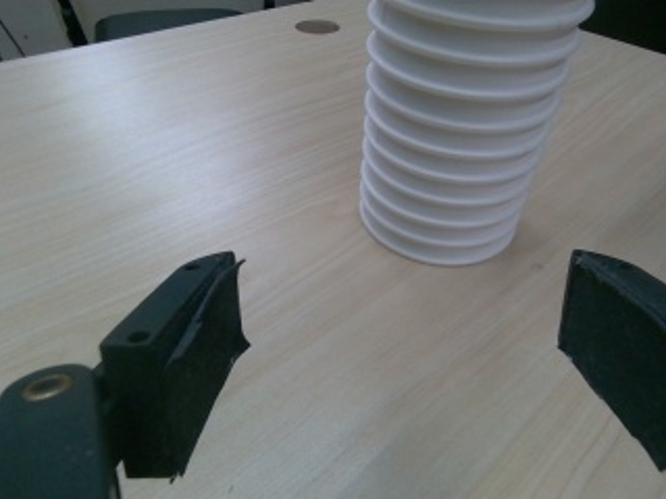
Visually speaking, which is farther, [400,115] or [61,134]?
[61,134]

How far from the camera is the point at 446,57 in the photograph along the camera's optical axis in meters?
0.159

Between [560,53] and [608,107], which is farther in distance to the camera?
[608,107]

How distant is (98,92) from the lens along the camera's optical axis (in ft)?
1.206

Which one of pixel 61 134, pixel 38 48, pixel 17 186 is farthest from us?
pixel 38 48

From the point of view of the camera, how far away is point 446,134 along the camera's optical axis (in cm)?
18.2

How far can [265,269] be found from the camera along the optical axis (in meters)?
0.227

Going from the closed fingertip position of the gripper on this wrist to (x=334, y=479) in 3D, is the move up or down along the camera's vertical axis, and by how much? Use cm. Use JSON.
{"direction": "down", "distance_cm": 7.2}

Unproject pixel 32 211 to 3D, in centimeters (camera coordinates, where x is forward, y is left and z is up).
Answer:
(25.9, 16.7, 2.1)

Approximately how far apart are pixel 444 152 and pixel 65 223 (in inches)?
8.02

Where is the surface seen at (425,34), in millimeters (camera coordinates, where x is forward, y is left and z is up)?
(162, -34, 78)

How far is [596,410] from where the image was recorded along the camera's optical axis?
0.172 meters

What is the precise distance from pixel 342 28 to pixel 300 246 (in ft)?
1.130

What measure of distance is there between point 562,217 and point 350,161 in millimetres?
136

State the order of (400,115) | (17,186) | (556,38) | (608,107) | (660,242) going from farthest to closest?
(608,107), (17,186), (660,242), (400,115), (556,38)

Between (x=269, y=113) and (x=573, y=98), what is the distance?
255 mm

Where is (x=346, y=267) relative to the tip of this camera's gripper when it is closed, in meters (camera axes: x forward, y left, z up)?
(0.116, 0.008, -0.001)

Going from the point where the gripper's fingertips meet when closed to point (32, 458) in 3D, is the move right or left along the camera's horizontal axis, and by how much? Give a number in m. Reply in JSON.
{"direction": "left", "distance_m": 0.049}

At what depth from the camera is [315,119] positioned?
339mm

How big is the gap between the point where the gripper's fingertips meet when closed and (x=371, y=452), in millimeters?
82

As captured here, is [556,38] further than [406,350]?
No

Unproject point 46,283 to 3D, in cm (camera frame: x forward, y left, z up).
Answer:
(22.0, 13.6, -1.6)

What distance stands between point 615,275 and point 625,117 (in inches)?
13.52

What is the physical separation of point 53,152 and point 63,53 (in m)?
0.182

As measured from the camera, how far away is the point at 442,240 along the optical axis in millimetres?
217

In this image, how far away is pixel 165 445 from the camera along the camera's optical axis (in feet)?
0.224

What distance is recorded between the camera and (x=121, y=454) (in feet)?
0.226
